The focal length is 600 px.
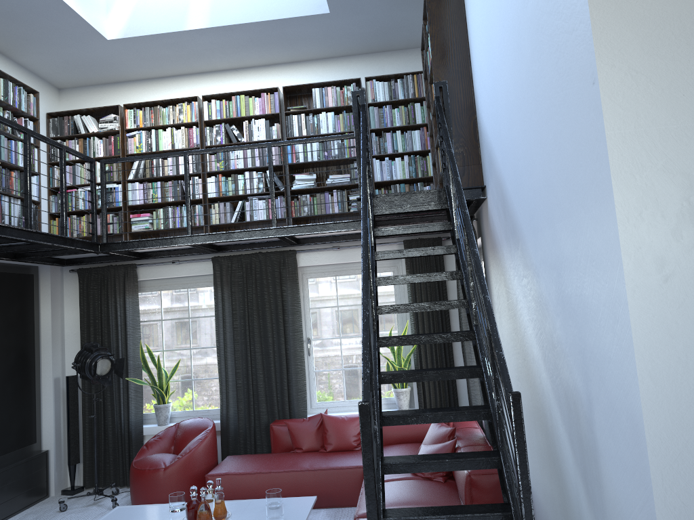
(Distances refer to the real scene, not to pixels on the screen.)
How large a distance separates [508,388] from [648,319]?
734 mm

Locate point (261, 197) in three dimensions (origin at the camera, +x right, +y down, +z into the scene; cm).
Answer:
(-92, -41, 642)

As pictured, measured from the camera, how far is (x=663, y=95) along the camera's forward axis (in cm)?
184

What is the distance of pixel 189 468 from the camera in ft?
18.2

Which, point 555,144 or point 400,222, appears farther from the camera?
point 400,222

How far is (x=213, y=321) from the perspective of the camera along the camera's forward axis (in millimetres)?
6739

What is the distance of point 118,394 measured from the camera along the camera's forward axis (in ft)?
21.2

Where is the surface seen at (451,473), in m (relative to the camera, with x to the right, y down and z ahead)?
(0.81, 1.85, 4.66)

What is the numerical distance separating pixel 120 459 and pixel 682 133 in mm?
6311

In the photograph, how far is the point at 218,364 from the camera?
21.2ft

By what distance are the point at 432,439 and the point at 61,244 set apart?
3579mm

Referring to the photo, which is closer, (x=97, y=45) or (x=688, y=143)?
(x=688, y=143)

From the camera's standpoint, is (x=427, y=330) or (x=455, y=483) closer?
(x=455, y=483)

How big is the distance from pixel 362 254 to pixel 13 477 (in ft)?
15.6

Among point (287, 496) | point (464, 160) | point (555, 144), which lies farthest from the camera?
point (287, 496)

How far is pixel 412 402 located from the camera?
641 centimetres

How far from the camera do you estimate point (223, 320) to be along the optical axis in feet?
21.2

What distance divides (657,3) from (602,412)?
4.50 ft

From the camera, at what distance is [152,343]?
678 centimetres

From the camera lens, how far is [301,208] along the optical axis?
6.36 m

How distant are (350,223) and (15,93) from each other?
3.47 meters

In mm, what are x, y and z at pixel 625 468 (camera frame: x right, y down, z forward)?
(895, 750, 1932)

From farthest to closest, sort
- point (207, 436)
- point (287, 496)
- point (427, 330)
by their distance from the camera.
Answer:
point (427, 330) > point (207, 436) > point (287, 496)
